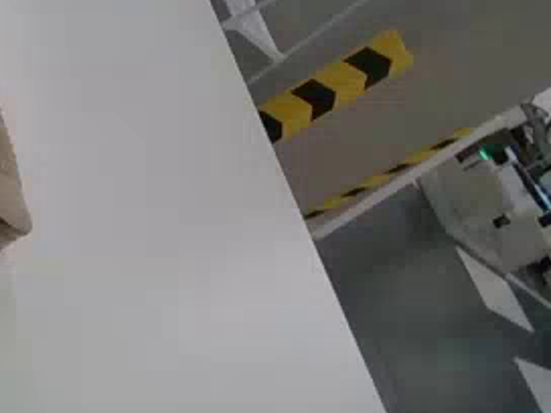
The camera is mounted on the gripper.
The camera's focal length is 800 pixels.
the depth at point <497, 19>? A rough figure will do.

~8 feet

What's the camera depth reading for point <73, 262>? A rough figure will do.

~1 foot

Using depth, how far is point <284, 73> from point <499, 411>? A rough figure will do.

~10 feet

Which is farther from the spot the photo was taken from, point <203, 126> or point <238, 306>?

point <203, 126>

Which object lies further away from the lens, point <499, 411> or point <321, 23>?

point <499, 411>

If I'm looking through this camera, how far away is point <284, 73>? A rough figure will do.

~8 feet

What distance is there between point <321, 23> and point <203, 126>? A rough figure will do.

~7 feet

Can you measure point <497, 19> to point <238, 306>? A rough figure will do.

~7 feet

